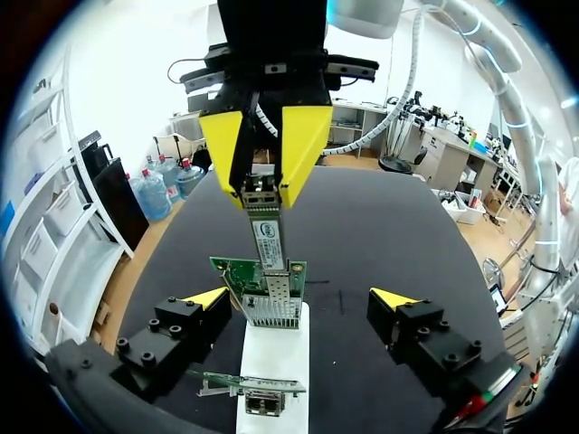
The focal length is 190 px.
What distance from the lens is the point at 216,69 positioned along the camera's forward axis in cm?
9.9

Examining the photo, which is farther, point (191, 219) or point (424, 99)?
point (424, 99)

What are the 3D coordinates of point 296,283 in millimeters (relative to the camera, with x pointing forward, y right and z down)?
(135, -2, 46)

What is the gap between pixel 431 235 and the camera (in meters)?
0.344

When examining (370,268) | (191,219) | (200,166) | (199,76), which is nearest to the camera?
(199,76)

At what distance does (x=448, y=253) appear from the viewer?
0.305 meters

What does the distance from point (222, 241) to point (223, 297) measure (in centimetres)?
24.7

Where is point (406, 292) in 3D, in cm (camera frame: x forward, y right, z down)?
(25.2, 17.1, 11.3)

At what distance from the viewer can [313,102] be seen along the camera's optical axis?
93mm

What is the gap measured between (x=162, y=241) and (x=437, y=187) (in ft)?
6.914

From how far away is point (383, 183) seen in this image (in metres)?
0.484

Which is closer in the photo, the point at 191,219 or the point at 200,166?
the point at 191,219

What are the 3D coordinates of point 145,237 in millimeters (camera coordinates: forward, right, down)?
(1278, -1356, 144)

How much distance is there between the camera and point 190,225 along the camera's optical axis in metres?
0.350

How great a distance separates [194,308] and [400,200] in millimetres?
483

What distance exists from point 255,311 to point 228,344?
0.312 feet

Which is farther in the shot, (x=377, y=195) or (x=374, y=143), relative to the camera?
(x=374, y=143)

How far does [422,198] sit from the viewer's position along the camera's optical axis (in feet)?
1.468

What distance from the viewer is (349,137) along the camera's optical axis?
252.4cm

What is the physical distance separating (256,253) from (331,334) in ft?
0.570

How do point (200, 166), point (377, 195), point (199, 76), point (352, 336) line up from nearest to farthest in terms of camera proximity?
point (199, 76) < point (352, 336) < point (377, 195) < point (200, 166)

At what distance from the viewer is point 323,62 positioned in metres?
0.098

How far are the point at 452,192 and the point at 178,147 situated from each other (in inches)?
111.92
